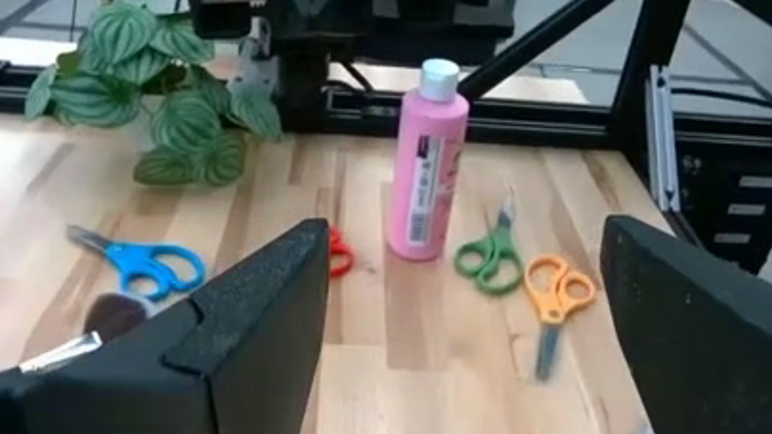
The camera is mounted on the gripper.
[request] Which 3D move takes the white cap at (438, 71) to the pink bottle at (430, 119), stated as camera left/right, up/down and forward/back distances? In centimeters, please.
[reply] left: 0.5 cm, then down: 3.4 cm, then forward: 0.1 cm
[request] The gripper's maximum opening is 3.4 cm. Is the pink bottle narrow enough to go between the fingers? Reply YES or NO.
[reply] NO
